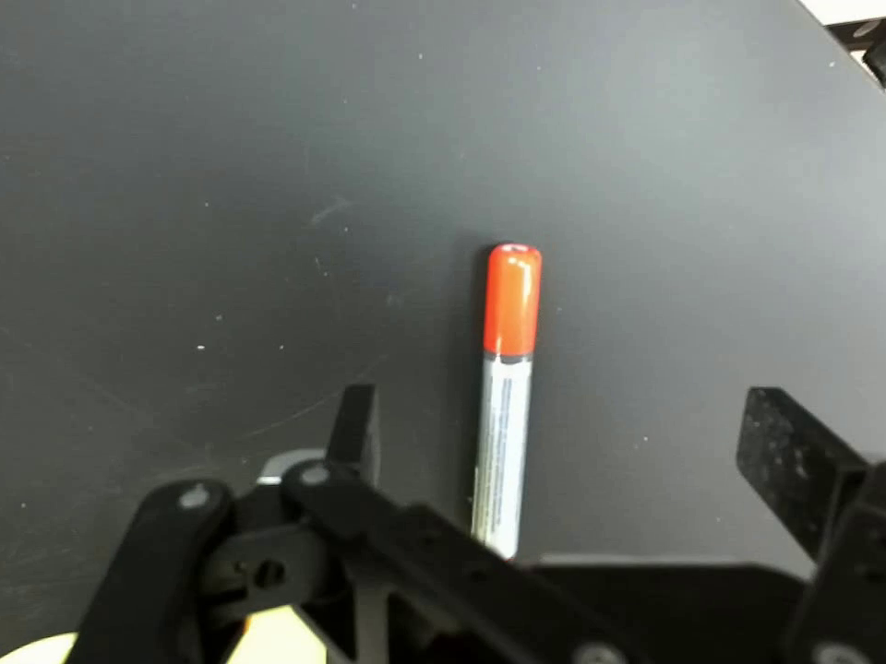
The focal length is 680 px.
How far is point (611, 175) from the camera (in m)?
0.235
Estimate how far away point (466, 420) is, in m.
0.263
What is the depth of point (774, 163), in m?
0.239
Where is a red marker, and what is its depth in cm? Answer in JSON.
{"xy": [513, 268], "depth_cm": 23.3}
